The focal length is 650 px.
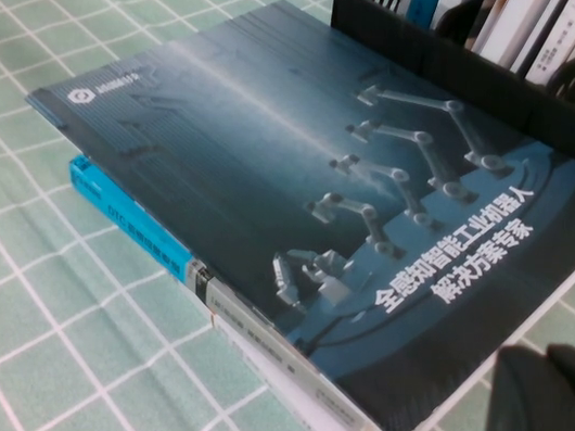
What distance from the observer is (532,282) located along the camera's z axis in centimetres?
36.0

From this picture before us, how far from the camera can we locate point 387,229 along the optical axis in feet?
1.251

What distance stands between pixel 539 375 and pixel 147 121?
1.223 feet

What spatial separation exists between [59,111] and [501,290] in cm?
30.0

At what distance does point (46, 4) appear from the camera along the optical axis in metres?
0.632

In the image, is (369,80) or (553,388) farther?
(369,80)

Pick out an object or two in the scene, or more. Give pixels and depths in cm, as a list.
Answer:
- white book (294, 400): 35.8 cm
- light-blue-edged book (132, 226): 41.4 cm

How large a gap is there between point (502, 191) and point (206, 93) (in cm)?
21.0

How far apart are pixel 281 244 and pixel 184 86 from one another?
0.537ft

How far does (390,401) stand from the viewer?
30.5 cm

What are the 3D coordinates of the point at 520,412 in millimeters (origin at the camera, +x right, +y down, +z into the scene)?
(33, 28, 96)

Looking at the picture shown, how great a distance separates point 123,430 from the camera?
0.357 m

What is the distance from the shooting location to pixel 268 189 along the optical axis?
15.69 inches

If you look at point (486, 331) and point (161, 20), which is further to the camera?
point (161, 20)

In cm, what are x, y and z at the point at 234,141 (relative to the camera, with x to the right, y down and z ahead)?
(-3.5, -4.9, 42.8)

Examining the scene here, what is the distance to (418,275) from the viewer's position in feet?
1.176

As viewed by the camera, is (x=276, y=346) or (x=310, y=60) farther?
(x=310, y=60)

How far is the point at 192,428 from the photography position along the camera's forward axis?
360mm
